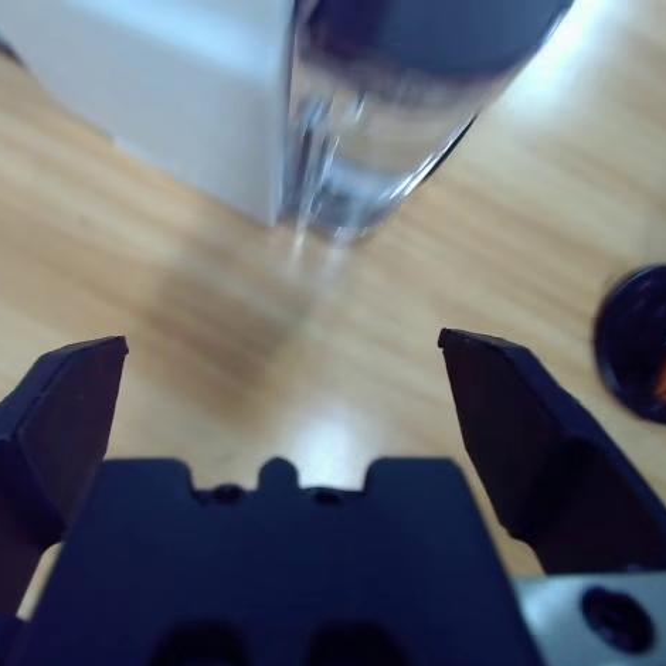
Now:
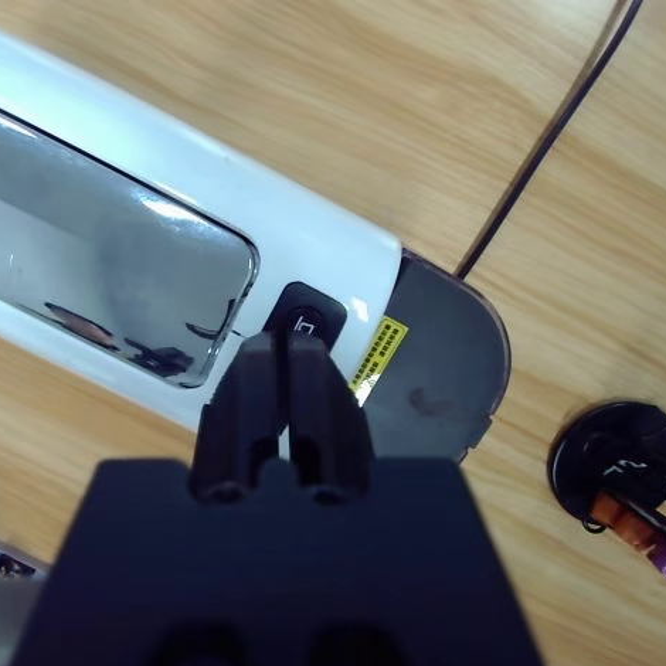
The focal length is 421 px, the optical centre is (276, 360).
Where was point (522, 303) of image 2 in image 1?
[540, 152]
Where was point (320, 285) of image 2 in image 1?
out of view
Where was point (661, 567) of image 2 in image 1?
out of view
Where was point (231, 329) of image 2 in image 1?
out of view
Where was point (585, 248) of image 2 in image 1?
[596, 98]
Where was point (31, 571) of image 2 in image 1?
out of view
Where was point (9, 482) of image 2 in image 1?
out of view
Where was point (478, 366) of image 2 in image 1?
out of view
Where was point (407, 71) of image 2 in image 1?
out of view
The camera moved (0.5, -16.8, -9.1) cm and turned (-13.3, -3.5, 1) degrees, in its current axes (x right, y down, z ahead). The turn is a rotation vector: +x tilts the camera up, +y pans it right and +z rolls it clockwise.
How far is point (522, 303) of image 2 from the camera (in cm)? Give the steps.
Match in image 1: (540, 152)
Lens distortion: small
Without the rotation = (540, 152) rotated by (13.3, 3.5, -1) degrees = (622, -9)
Parallax in y = -9 - 303 = -312 px
Pixels from centre = -9 - 360 = -369 px
Depth = (focal length × move down - pixels from centre × move ahead) / parallax = (421 × (-16.8) - (-369) × (-9.1)) / (-312) = (-7072.8 - 3357.9) / (-312) = -10430.7 / (-312) = 33.4 cm
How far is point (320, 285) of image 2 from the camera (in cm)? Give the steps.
Match in image 1: out of view, so can't triangulate
Depth by eye ≈ 12.1 cm
